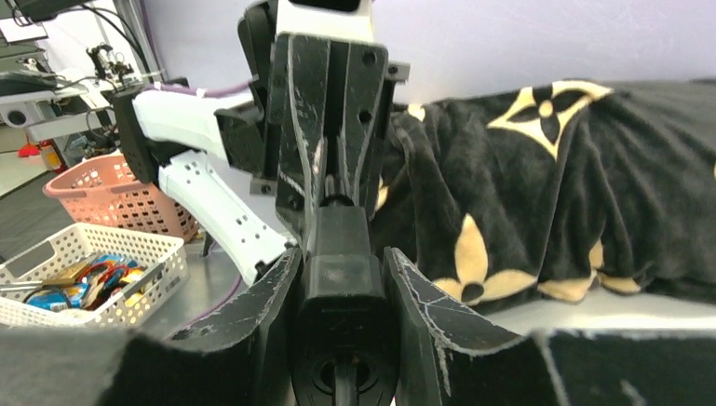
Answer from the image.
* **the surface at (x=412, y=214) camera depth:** 527 mm
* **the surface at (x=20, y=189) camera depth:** 3884 mm
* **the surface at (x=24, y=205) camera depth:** 3479 mm
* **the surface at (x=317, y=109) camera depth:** 201 mm
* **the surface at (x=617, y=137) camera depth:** 501 mm
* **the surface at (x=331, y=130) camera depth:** 202 mm
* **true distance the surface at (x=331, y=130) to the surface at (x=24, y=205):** 4406 mm
